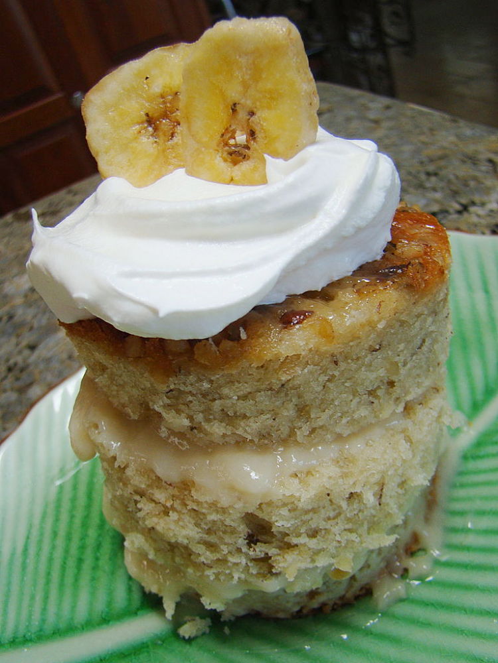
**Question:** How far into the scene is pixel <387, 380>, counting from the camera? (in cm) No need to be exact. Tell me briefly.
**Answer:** The distance from the camera to pixel <387, 380> is 18 cm.

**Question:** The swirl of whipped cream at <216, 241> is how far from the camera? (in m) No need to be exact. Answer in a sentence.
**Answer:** The estimated depth of the swirl of whipped cream at <216, 241> from the camera is 0.17 m.

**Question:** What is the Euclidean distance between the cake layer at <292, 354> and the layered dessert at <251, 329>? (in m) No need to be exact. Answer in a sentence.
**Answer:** distance from the cake layer at <292, 354> to the layered dessert at <251, 329> is roughly 0.01 m

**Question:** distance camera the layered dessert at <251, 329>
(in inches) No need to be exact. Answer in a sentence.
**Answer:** The layered dessert at <251, 329> has a depth from the camera of 7 in.

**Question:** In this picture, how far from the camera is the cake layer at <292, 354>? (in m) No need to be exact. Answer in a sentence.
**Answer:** The cake layer at <292, 354> lies at roughly 0.17 m from the camera.

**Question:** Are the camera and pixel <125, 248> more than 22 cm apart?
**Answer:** No.

